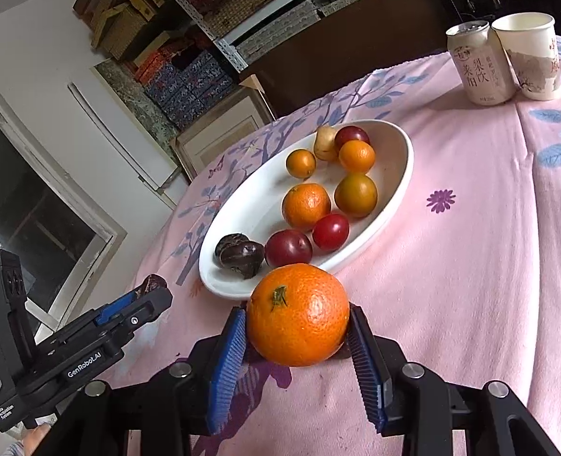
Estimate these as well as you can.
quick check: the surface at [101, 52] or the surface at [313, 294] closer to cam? surface at [313, 294]
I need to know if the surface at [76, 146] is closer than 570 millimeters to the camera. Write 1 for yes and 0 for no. 0
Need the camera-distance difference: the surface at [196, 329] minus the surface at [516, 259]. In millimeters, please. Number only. 166
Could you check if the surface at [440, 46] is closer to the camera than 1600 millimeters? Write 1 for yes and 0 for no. 1
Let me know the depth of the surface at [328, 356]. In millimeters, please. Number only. 107
